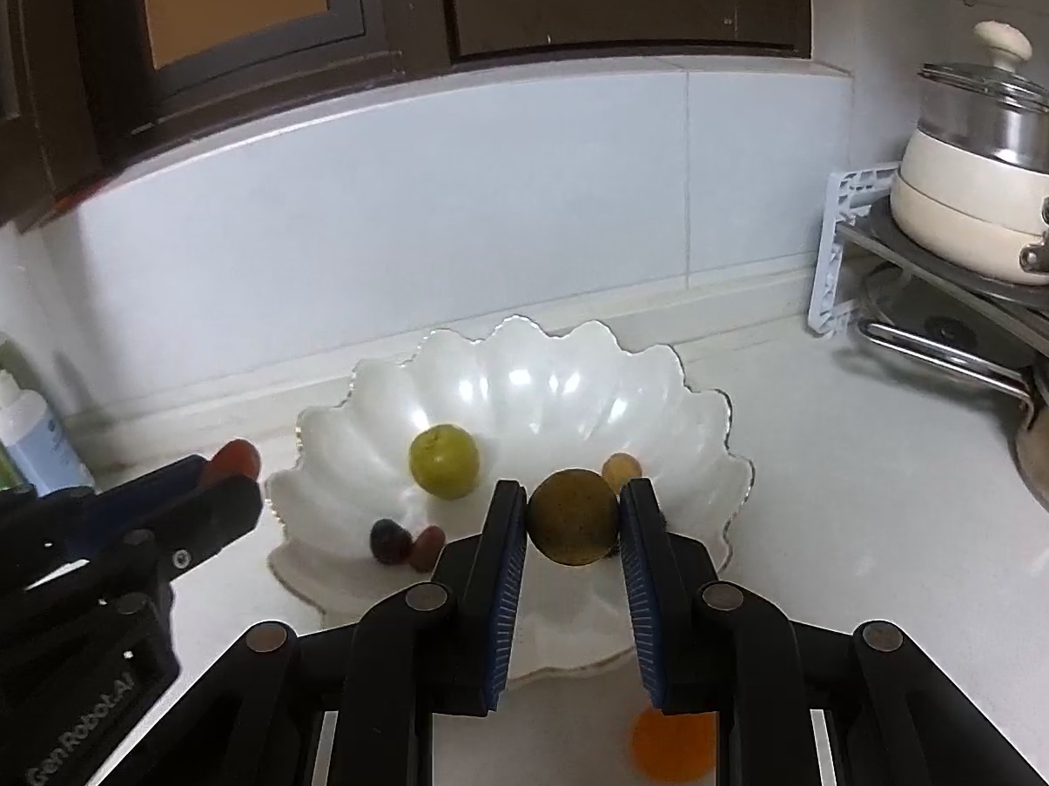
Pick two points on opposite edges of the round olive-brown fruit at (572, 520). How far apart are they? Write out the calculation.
Actual span: about 2.3 cm
Opposite edges: (572, 469), (572, 567)
Span in the image = 567 - 469 = 98 px
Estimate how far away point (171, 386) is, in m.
0.386
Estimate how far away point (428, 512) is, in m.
0.341
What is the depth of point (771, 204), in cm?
46.7
